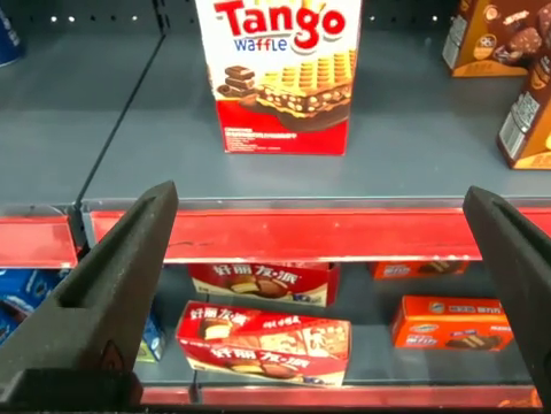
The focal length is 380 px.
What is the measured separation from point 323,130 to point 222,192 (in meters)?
0.10

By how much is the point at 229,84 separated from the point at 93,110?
16.9 centimetres

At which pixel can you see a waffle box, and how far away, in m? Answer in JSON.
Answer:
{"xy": [281, 75], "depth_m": 0.281}

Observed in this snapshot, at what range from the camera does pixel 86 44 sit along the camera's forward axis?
0.47 metres

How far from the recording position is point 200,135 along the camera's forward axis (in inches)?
13.69

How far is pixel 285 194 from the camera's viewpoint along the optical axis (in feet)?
0.98

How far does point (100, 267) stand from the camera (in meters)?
0.09

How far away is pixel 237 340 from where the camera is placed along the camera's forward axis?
0.54m

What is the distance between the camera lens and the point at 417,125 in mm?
350

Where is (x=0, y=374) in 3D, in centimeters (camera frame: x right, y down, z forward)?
(-4.6, 2.8, 6.5)

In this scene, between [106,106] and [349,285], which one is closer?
[106,106]

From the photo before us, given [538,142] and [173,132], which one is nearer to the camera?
[538,142]

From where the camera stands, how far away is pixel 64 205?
11.48 inches

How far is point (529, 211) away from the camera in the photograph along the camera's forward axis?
0.27 m

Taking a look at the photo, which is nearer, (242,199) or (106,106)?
(242,199)

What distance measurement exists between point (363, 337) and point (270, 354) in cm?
19.4

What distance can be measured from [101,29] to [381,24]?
0.35m

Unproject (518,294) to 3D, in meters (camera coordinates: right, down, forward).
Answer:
(0.061, 0.022, 0.090)
